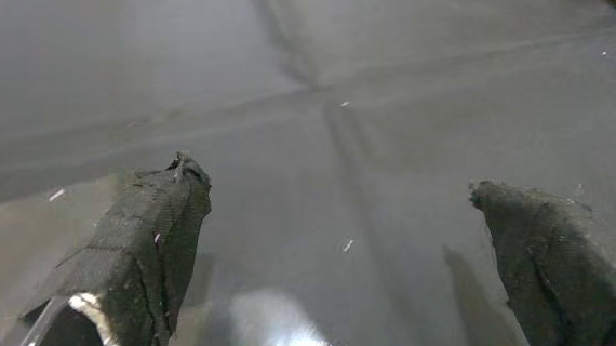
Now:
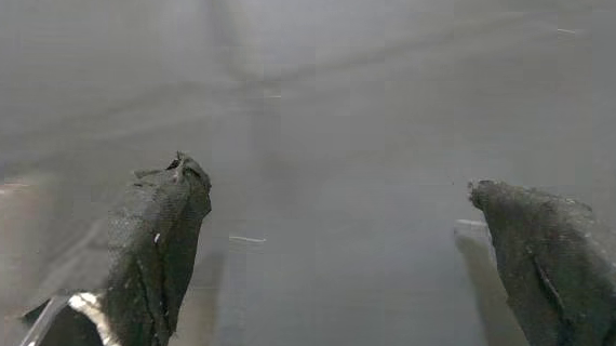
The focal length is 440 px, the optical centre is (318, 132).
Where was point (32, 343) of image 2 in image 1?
on the gripper
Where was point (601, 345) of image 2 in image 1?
on the gripper
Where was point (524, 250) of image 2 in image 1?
on the gripper
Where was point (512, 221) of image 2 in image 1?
on the gripper
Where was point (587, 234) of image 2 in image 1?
on the gripper
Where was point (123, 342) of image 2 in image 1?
on the gripper
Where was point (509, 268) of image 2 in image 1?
on the gripper
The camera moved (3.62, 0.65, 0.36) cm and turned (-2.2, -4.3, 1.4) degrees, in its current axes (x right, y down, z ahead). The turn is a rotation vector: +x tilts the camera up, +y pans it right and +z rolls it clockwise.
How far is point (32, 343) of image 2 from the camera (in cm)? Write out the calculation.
Same point in image 1: it moves with the camera, so can't triangulate
Estimated depth ~ 5.3 cm
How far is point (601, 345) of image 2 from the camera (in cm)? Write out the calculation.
Same point in image 1: it moves with the camera, so can't triangulate
Estimated depth ~ 6.5 cm
